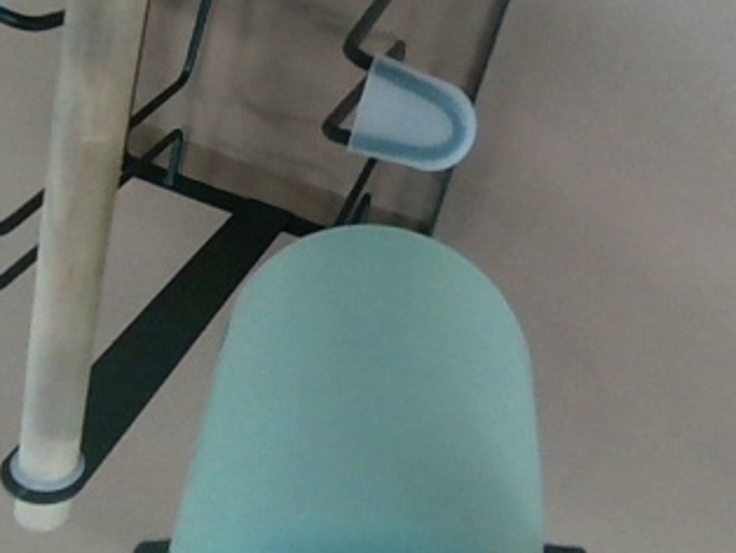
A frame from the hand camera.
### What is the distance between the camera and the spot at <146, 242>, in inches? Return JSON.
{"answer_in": 15.4}

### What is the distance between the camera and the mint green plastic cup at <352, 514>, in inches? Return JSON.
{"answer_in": 4.8}

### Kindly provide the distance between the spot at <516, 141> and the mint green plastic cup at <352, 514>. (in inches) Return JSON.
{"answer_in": 9.3}

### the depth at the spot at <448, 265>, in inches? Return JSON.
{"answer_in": 7.3}

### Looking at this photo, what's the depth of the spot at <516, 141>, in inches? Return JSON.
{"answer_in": 13.2}

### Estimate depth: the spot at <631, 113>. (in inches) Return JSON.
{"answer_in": 12.6}

